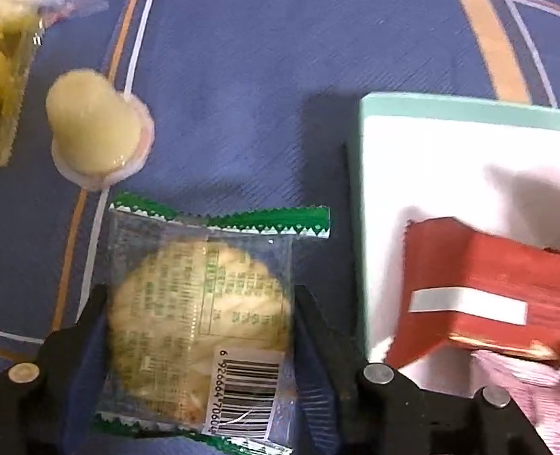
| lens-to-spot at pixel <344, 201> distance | 17 centimeters |
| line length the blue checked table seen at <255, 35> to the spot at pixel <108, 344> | 16 centimeters |
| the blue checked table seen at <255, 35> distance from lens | 19 centimeters |
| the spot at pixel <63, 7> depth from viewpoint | 18 centimeters |
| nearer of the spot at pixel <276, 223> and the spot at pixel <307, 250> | the spot at pixel <276, 223> |
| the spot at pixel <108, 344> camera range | 10 centimeters |
